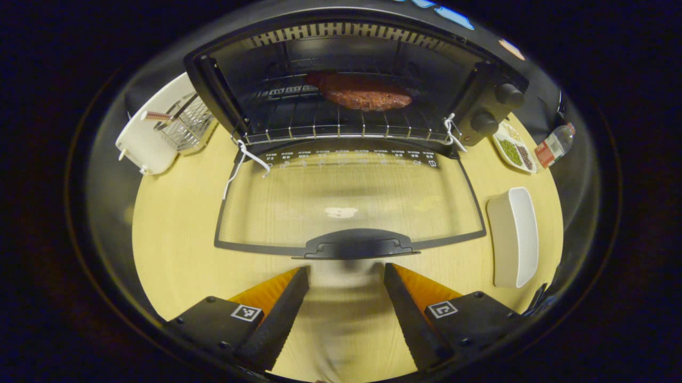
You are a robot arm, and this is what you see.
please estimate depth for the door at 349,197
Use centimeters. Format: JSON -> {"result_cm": 18.0}
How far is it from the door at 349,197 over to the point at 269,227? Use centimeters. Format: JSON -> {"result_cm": 9.4}
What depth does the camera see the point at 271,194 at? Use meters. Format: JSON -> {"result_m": 0.183}
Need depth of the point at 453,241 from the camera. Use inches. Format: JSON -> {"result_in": 6.1}
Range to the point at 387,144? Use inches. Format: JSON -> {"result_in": 8.2}
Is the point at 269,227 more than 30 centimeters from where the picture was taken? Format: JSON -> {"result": false}
